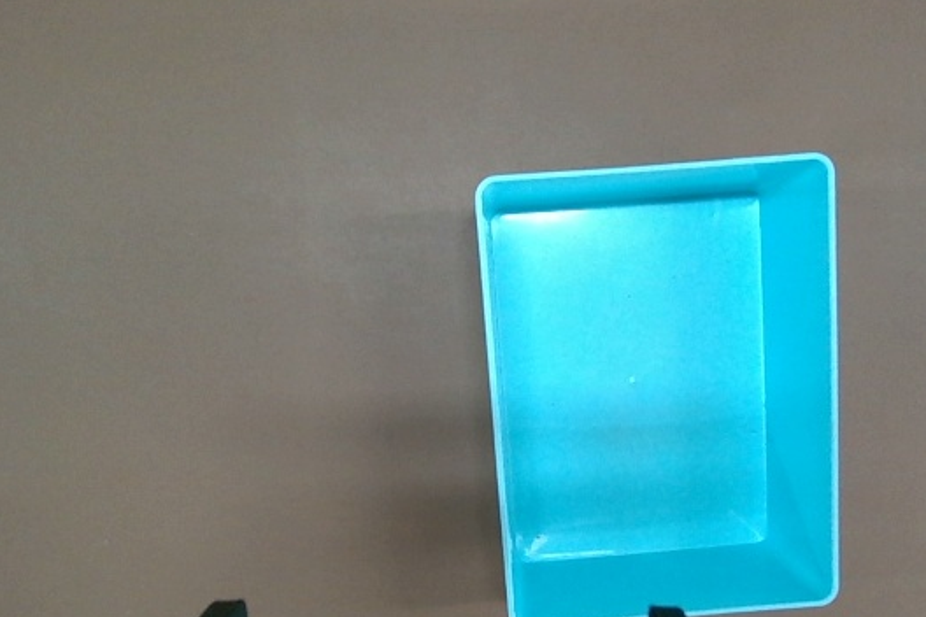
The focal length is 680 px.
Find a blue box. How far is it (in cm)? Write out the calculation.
Position in the image: (660, 298)
Opposite edges: (494, 404), (836, 380)
Apparent size = √((836 − 494)² + (404 − 380)²) = 343 px
Physical size ≈ 26.1 cm
Depth = focal length × physical size / apparent size = 680 × 26.1 / 343 = 51.7 cm
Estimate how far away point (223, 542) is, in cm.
57.6
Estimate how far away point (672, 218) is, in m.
0.554
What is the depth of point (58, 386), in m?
0.556
